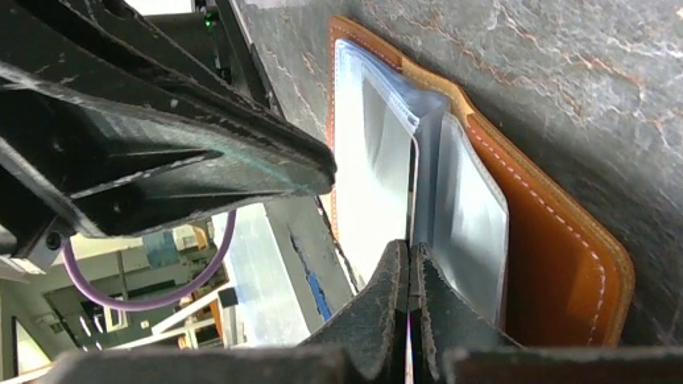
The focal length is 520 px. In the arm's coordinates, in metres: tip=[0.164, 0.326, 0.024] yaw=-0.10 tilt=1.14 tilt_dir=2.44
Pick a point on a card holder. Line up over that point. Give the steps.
Card holder: at (568, 269)
Spot straight below the gripper: (454, 240)
Error right in the picture ≈ 0.055 m
Error up in the picture ≈ 0.019 m (measured parallel to the ground, though from here the point appears below the landing spot)
Picture right, in the arm's axes = (cos(yaw), sin(yaw)) = (cos(-0.10), sin(-0.10)) = (0.995, -0.100)
Picture up, in the arm's axes = (-sin(yaw), cos(yaw)) = (0.100, 0.995)
Move = error right × picture right + error up × picture up = 0.055 × (0.995, -0.100) + 0.019 × (0.100, 0.995) = (0.057, 0.013) m
New position = tip + move = (0.164, 0.326) + (0.057, 0.013) = (0.221, 0.339) m
Distance to move = √(0.057² + 0.013²) = 0.058 m
Lined up before moving (within 0.02 m)? 0.058 ≥ 0.02, so no
